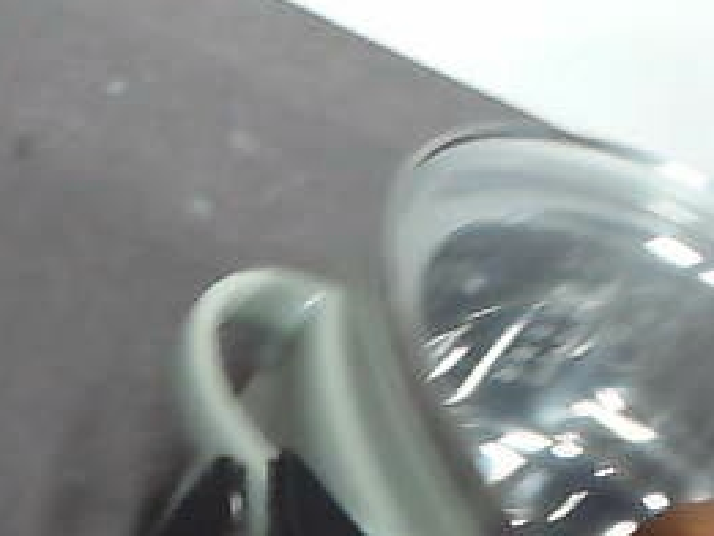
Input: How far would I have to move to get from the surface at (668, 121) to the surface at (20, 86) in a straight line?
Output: around 47.1 centimeters
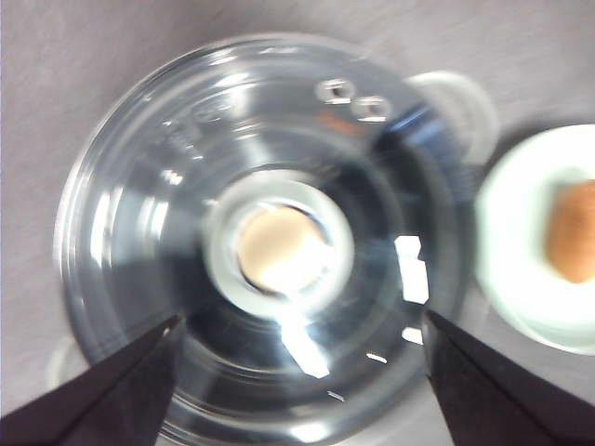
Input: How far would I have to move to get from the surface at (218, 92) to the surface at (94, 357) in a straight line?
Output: around 17.0 centimeters
